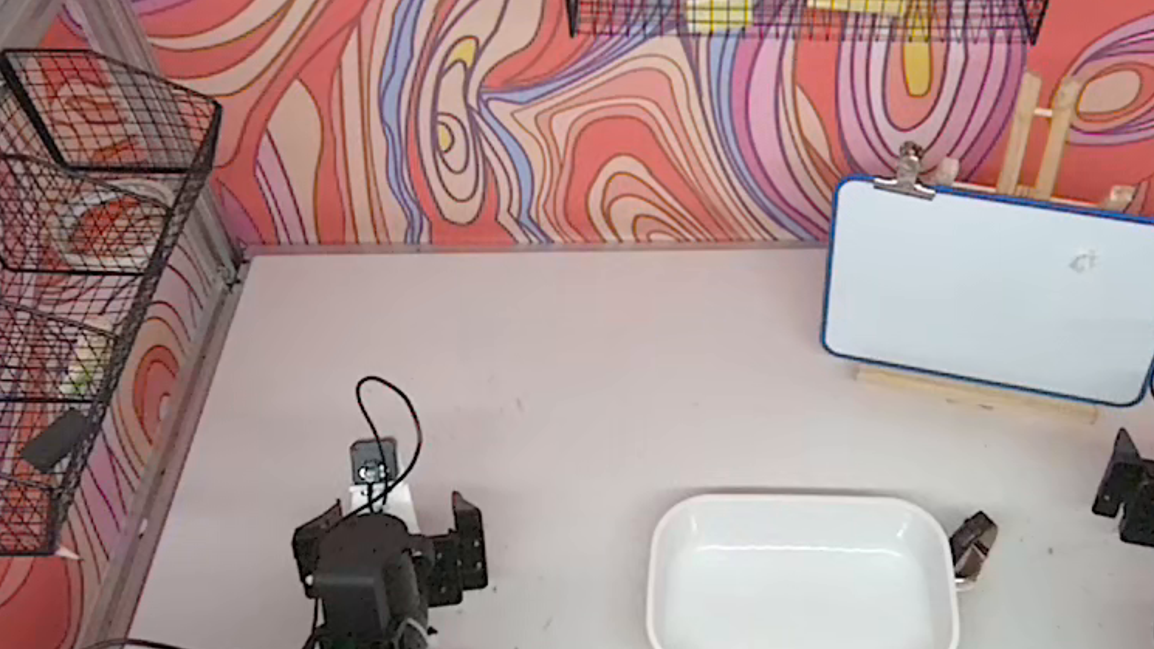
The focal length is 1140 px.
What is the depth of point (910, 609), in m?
0.956
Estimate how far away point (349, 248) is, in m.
1.268
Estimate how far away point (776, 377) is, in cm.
110.6
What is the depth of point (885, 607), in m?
0.951
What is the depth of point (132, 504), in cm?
108.6
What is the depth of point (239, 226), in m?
1.235
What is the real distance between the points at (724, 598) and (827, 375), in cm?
24.8
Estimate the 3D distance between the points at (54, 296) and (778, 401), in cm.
63.9
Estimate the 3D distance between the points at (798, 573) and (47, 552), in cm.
55.7
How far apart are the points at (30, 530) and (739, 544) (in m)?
0.534
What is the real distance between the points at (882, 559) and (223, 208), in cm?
78.9
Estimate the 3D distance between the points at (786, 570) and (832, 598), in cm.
4.7
